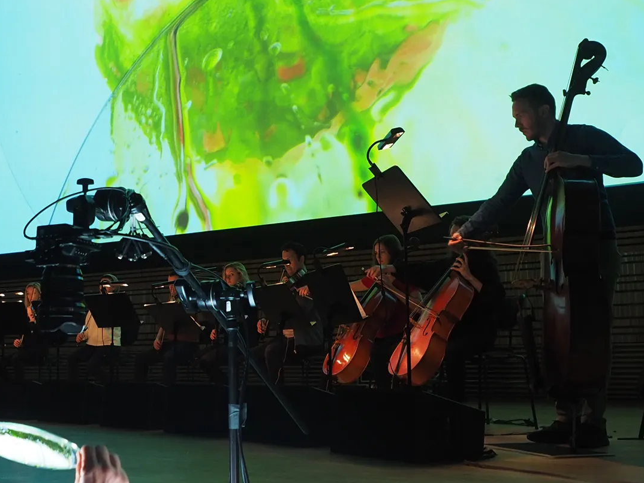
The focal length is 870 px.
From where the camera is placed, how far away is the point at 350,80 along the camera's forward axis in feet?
18.8

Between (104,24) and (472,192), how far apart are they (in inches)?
121

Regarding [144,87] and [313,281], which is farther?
[144,87]

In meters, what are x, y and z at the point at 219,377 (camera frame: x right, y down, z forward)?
(-0.71, 0.94, 5.92)

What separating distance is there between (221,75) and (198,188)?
32.3 inches

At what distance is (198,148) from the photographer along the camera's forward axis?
20.3 feet

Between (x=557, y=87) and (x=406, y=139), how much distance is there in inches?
37.9

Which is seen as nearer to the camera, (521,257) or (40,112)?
(521,257)

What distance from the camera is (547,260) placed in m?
3.51

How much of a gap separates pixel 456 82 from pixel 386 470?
2691 millimetres

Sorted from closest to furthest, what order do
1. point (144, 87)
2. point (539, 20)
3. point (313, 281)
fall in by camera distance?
point (313, 281) → point (539, 20) → point (144, 87)

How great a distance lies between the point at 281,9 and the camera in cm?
595

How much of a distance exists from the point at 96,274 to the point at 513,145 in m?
4.59

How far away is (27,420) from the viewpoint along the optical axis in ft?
20.2

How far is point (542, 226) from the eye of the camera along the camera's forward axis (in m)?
3.94

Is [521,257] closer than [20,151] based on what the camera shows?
Yes

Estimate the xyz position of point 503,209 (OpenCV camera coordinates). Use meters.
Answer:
(0.80, -0.14, 4.00)

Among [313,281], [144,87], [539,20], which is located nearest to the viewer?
[313,281]

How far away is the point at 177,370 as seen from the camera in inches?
277

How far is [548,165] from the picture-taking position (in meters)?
3.50

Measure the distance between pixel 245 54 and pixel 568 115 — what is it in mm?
3039

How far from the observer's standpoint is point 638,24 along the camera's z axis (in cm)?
494

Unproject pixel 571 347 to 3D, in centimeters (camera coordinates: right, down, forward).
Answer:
(91, 40, 334)
